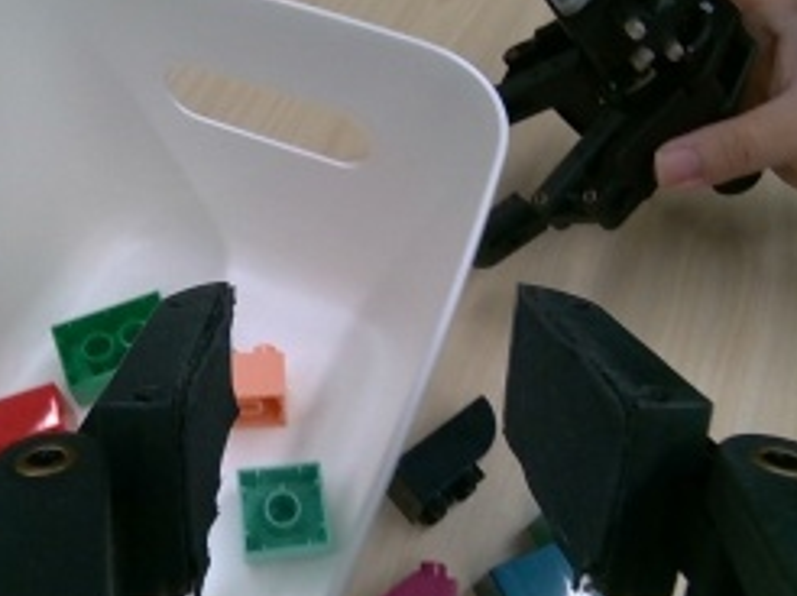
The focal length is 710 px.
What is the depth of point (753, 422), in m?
0.304
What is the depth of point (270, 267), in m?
0.331
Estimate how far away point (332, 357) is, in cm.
31.4
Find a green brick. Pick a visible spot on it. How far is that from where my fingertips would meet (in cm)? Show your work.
Where the fingertips would meet: pixel (373, 354), depth ~ 11.4 cm
Green brick: pixel (277, 490), depth ~ 26.0 cm
Forward = object depth - fingertip depth = 26.0 - 11.4 = 14.6 cm
Right of the fingertips ~ -2.3 cm
Down from the fingertips ~ 6.0 cm
Distance = sqrt(forward**2 + right**2 + down**2) = sqrt(14.6**2 + (-2.3)**2 + 6.0**2) = 16.0 cm
